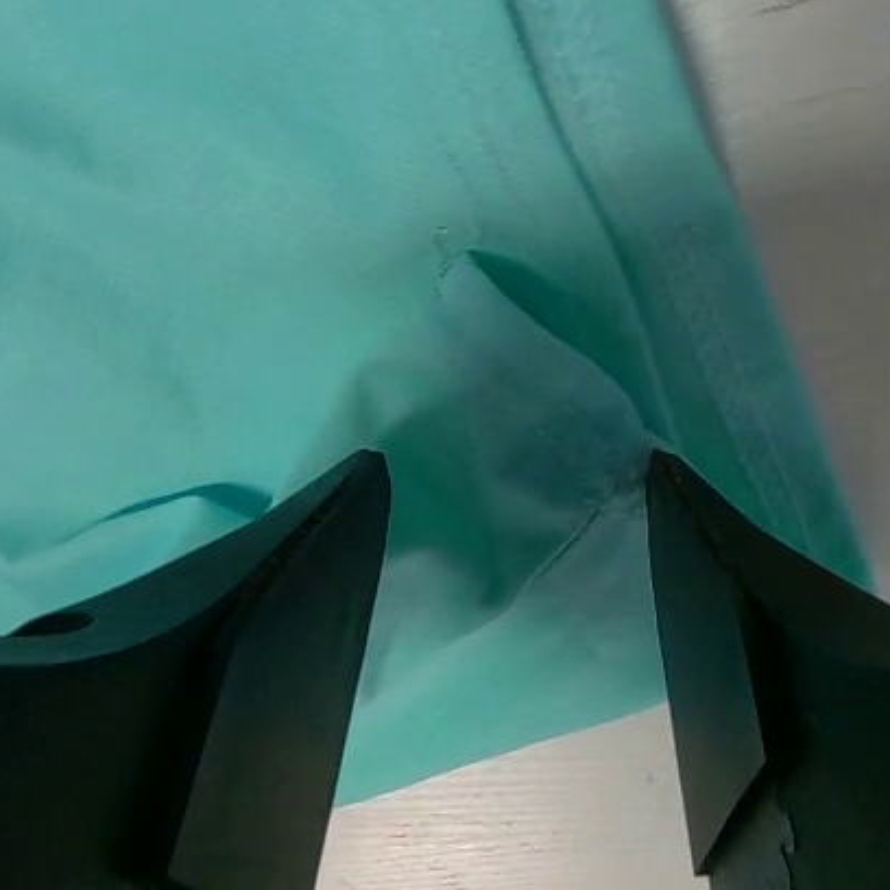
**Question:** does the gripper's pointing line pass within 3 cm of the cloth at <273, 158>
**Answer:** no

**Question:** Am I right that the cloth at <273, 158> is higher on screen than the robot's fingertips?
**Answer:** yes

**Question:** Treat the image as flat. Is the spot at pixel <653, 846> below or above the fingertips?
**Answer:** below

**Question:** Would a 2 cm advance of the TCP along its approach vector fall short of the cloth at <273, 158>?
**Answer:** yes

